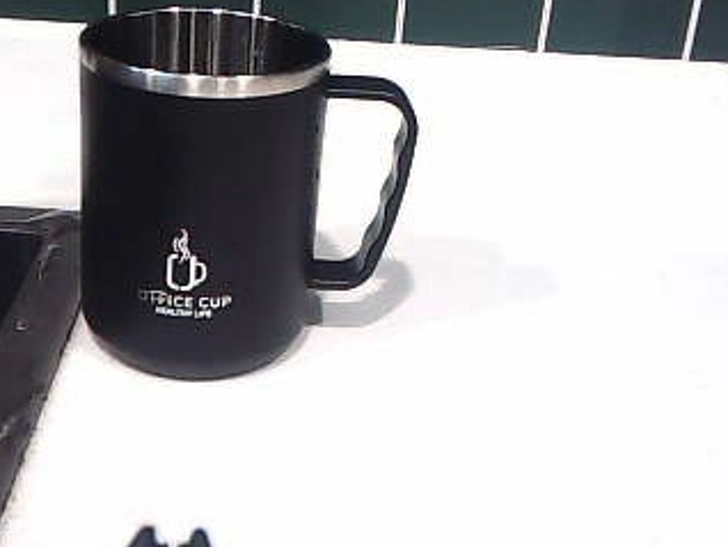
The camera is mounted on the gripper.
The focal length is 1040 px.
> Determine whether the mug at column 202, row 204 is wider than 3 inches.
Yes.
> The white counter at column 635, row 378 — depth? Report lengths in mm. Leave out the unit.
374
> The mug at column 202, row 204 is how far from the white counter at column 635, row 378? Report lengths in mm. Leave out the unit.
171
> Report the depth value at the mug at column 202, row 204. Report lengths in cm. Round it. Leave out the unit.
33
